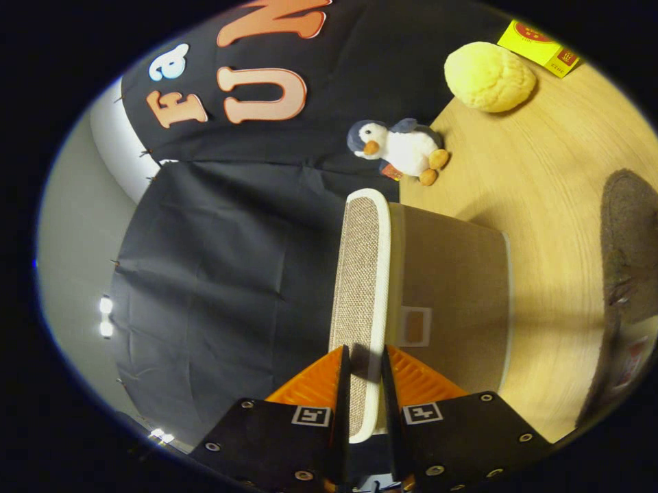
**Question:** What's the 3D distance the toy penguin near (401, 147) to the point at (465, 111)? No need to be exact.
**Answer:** 7 in

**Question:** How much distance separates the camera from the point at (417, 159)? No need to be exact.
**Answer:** 17 in

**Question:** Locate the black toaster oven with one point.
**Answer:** black toaster oven not found

